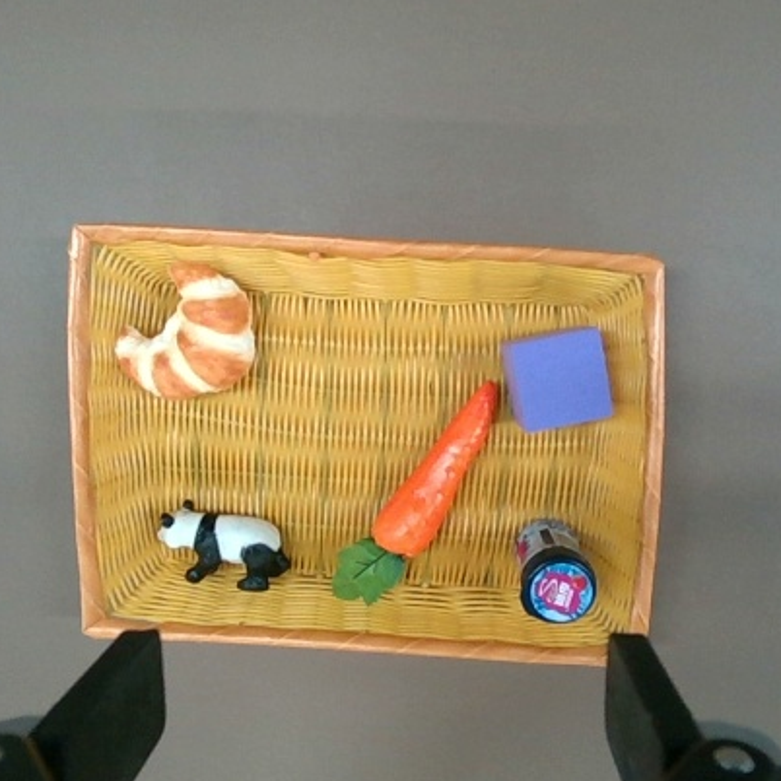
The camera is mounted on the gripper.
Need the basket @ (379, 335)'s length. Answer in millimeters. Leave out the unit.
396
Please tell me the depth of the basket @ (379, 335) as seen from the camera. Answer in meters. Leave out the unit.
0.559
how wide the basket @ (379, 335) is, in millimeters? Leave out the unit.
279
